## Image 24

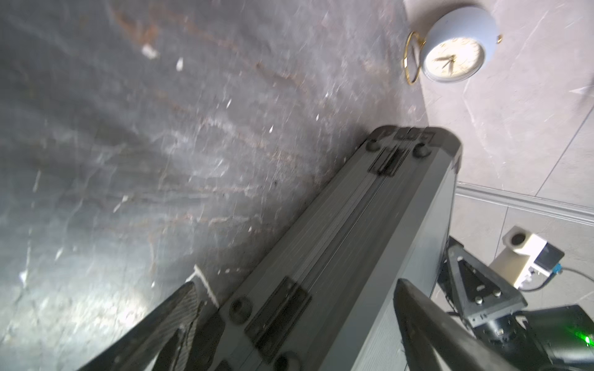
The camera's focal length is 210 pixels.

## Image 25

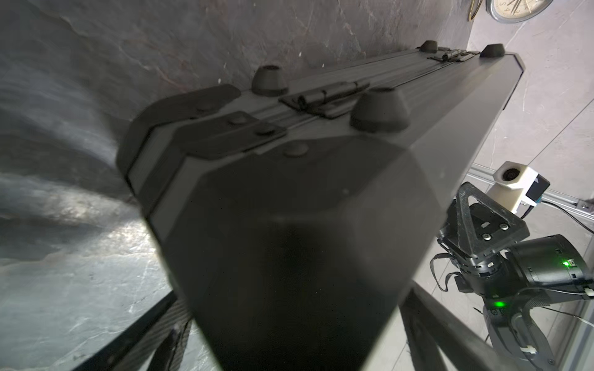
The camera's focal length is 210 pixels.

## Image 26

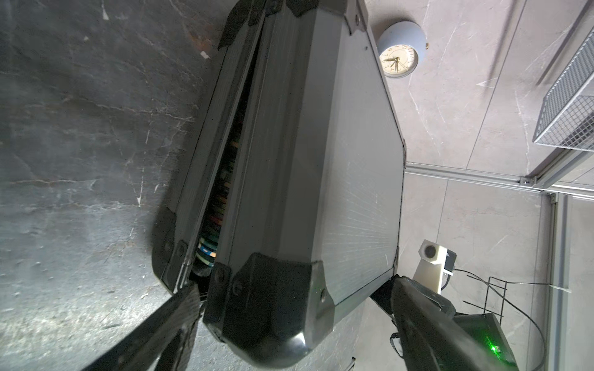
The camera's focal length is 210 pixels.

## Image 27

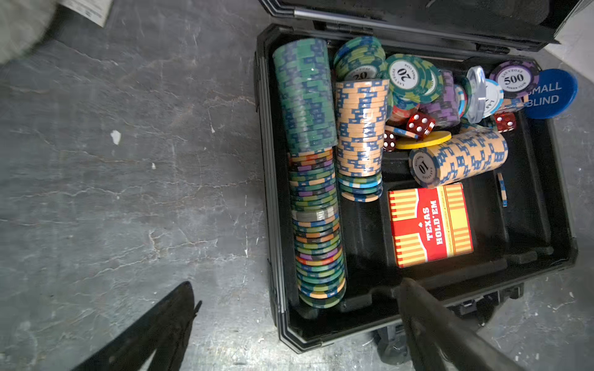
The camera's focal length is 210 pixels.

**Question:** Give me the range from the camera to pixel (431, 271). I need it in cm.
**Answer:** 18.2 centimeters

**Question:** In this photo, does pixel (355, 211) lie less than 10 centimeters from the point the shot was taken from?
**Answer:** No

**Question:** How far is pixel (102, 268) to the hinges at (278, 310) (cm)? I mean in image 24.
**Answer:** 10.6 centimeters

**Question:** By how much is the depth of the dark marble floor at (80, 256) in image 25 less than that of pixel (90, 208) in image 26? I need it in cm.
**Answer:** 4.0 centimeters

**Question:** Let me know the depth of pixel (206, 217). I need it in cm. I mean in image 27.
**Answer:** 17.4 centimeters

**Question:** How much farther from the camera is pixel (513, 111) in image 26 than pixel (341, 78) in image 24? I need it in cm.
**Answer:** 24.7 centimeters

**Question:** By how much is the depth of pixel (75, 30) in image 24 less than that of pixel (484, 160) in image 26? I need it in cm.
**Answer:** 58.0 centimeters

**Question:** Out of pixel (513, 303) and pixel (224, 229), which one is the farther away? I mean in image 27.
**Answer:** Pixel (513, 303)

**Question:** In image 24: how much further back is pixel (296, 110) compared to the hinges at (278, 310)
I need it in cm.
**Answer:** 3.7 centimeters

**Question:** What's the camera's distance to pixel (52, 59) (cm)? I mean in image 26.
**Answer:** 10.4 centimeters

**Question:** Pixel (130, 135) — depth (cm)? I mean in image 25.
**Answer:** 7.6 centimeters

